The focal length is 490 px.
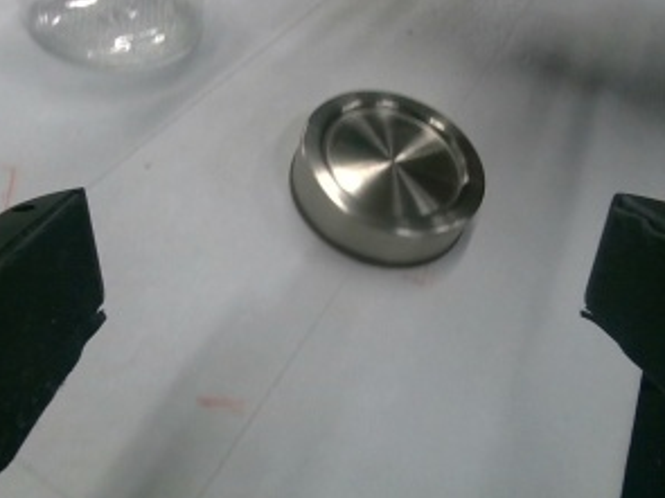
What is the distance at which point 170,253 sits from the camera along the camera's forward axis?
0.523 feet

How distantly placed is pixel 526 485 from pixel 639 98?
24.4 centimetres

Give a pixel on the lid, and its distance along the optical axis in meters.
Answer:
[386,176], 0.182 meters

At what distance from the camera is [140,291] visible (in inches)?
5.90

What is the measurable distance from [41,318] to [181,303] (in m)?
0.086

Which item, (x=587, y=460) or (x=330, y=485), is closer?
(x=330, y=485)

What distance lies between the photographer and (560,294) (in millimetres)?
194

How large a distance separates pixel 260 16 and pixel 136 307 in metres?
0.164

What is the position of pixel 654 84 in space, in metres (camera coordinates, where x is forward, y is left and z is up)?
(0.303, -0.195, 0.100)

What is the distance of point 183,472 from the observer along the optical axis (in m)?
0.127

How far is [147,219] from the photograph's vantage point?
0.539ft

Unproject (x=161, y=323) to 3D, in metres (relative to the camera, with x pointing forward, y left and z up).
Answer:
(0.146, 0.052, -0.023)

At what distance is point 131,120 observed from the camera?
0.608 ft

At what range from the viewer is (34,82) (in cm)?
18.4

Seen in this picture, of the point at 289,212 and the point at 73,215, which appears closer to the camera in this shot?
the point at 73,215

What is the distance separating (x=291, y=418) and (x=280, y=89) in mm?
142

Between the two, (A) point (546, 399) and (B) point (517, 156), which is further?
(B) point (517, 156)

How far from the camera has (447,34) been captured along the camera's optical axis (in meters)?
0.274
